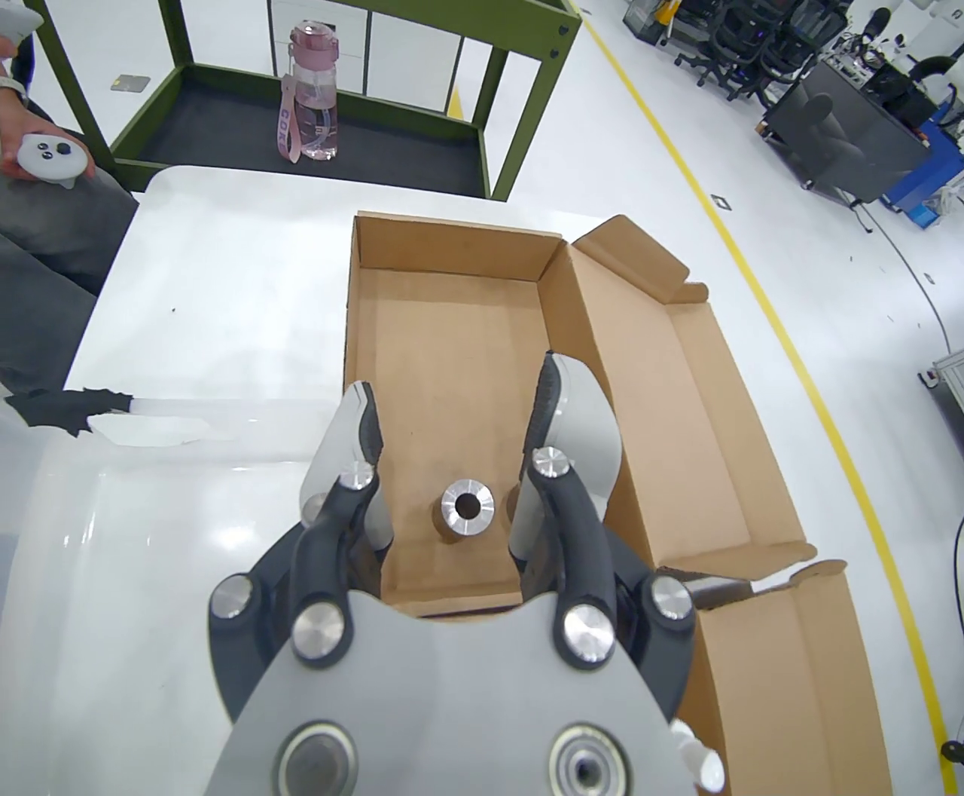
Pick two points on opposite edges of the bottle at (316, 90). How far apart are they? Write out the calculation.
Physical size ~ 7.2 cm
Edge pixels: (294, 90), (336, 90)
Size in the image = 336 - 294 = 42 px
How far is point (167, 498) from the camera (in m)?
0.258
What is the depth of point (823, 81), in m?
2.242
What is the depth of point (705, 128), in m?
2.476
